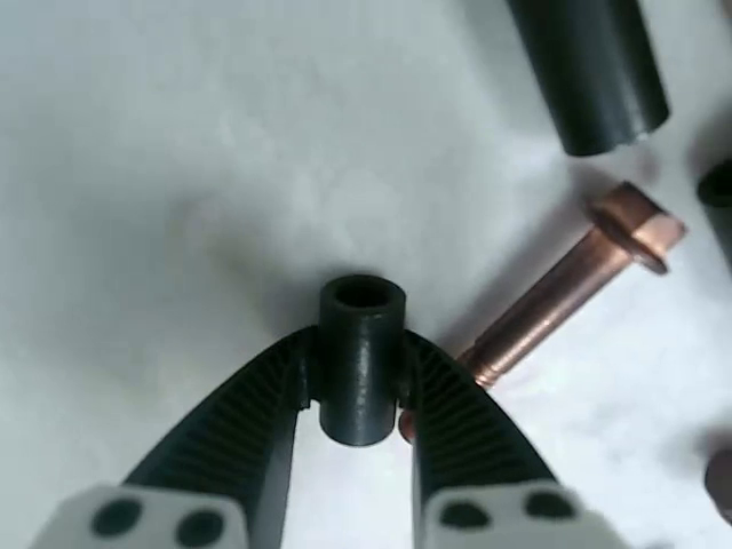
Q: To drag the copper bolt @ [572, 292] toward the middle of the image, which side of it do you hold, left or right?
A: left
Q: Suppose the copper bolt @ [572, 292] moved straight down the image without any sideways drift. Would it end up in the right half of the frame?
A: yes
